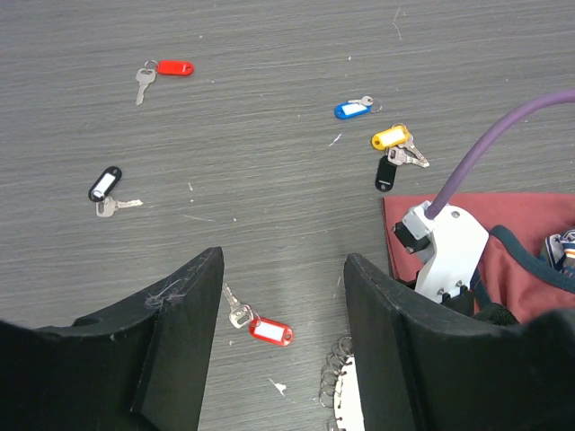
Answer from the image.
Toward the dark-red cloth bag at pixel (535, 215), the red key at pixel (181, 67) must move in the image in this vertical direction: down.
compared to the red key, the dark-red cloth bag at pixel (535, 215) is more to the right in this shot.
